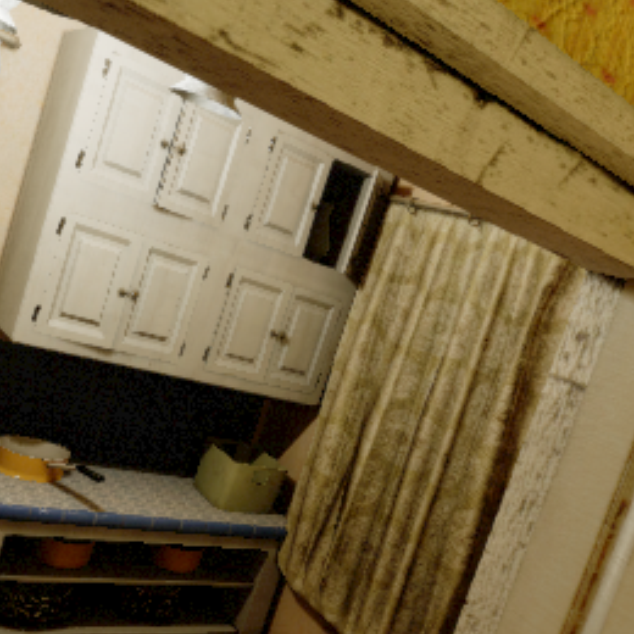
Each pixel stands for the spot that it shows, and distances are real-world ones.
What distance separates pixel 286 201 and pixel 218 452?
1.16 m

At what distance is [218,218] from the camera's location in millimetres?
3222

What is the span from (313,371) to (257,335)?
1.11 ft

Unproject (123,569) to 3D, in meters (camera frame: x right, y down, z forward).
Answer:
(-0.78, 1.06, 3.31)

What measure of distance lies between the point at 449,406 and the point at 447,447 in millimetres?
175

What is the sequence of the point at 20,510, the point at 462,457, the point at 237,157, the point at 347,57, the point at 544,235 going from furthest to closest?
the point at 237,157, the point at 20,510, the point at 462,457, the point at 544,235, the point at 347,57

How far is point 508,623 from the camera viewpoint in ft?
4.59

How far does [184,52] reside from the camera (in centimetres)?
95

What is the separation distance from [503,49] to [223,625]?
318 cm

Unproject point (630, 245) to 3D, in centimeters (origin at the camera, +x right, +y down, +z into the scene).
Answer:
(51, -12, 122)

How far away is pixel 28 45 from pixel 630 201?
8.84 ft

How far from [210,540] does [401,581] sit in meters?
0.93

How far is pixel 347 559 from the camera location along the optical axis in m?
3.03

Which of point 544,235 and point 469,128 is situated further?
point 544,235

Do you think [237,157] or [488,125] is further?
[237,157]

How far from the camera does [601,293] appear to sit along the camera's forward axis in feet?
4.79

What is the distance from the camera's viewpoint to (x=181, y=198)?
123 inches

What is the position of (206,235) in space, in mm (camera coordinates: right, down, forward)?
(-403, -297, 3222)

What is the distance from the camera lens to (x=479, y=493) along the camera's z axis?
250cm

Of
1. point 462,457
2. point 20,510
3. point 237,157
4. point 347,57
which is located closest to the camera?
point 347,57

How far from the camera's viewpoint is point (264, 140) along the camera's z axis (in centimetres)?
326

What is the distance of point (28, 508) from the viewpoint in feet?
9.58

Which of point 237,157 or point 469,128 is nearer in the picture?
point 469,128
